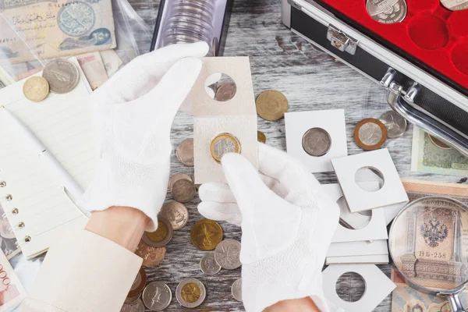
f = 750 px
Tell me which of the white glove at column 140, row 128 and the banknote at column 93, row 69 sits nearer to the lens.
Answer: The white glove
How far off is the briefcase latch at column 342, row 40 from whoever took this picture? Write numbers in words.
Answer: Five hundred ninety millimetres
how far away is point column 442, row 65 from the white coin holder at column 364, row 196
Write numbers in words.
Answer: One hundred twenty-seven millimetres
Is the white coin holder at column 364, row 196 more than 390 millimetres from where the picture was taken?
Answer: Yes
How far back from the lens is the gold-colored coin at column 271, row 105? Write numbers in words.
Answer: Six hundred forty millimetres
What distance is point column 16, row 73 from the camera at? Write numbers in words.
Answer: Six hundred forty-two millimetres
Checking: how far is point column 277, row 95 from my camera right now? Write numbers in words.
Answer: Six hundred forty-two millimetres
